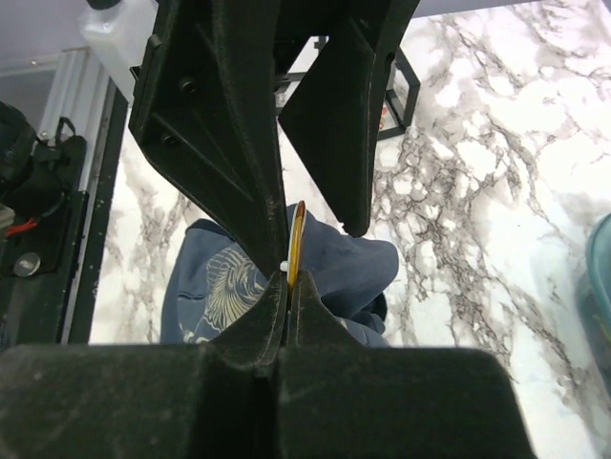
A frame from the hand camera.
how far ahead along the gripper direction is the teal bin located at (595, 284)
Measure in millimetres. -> 74 mm
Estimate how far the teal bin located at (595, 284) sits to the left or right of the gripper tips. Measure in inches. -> right by 9.2 in
